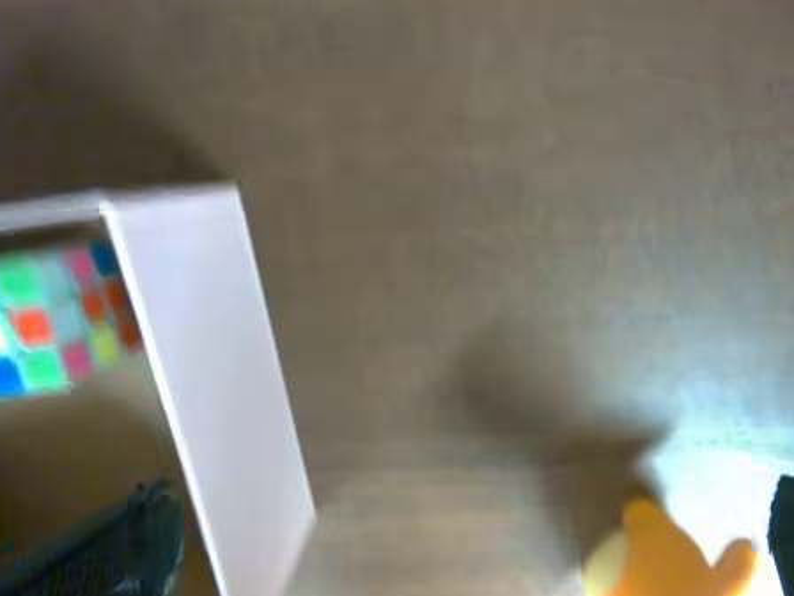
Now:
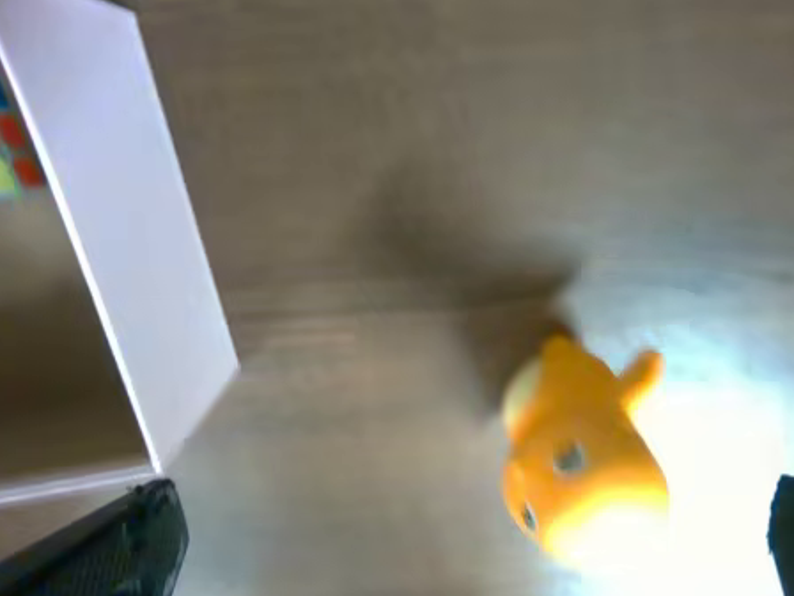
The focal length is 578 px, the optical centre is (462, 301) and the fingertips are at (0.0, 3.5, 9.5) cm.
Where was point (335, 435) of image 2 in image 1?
[412, 586]
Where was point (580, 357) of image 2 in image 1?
[668, 530]
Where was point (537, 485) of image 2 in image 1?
out of view
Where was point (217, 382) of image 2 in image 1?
[297, 540]
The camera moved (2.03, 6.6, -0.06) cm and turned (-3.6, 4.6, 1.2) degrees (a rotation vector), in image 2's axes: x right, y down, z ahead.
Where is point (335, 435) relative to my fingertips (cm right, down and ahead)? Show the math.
Same point in image 1: (412, 586)
Lens distortion: small
With the camera's turn undone = (412, 586) rotated by (3.6, -4.6, -1.2) degrees = (372, 546)
Parallax in y = 546 - 435 = 111 px
Pixels from centre = 546 - 301 = 245 px
Depth = (focal length * move down - pixels from centre * move ahead) / parallax = (578 * 6.6 - 245 * (-0.06)) / 111 = (3814.8 - (-14.7)) / 111 = 3829.5 / 111 = 34.5 cm
Right of the camera = (x - centre x) * depth / focal length = (335 - 462) * 34.5 / 578 = -7.6 cm
Down from the camera = (y - centre y) * depth / focal length = (435 - 301) * 34.5 / 578 = 8.0 cm
From the fingertips = (right, down, depth) - fingertips = (-7.6, 8.0, 34.5) - (0.0, 3.5, 9.5) = (-7.6, 4.5, 25.0) cm
Would the fingertips close on that exact spot? no
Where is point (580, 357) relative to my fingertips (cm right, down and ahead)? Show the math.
Same point in image 1: (668, 530)
Lens distortion: small
With the camera's turn undone = (668, 530) rotated by (3.6, -4.6, -1.2) degrees = (617, 480)
Parallax in y = 480 - 357 = 123 px
Pixels from centre = 480 - 301 = 179 px
Depth = (focal length * move down - pixels from centre * move ahead) / parallax = (578 * 6.6 - 179 * (-0.06)) / 123 = (3814.8 - (-10.74)) / 123 = 3825.54 / 123 = 31.1 cm
Right of the camera = (x - centre x) * depth / focal length = (580 - 462) * 31.1 / 578 = 6.3 cm
Down from the camera = (y - centre y) * depth / focal length = (357 - 301) * 31.1 / 578 = 3.0 cm
From the fingertips = (right, down, depth) - fingertips = (6.3, 3.0, 31.1) - (0.0, 3.5, 9.5) = (6.3, -0.5, 21.6) cm
Would the fingertips close on that exact spot? no
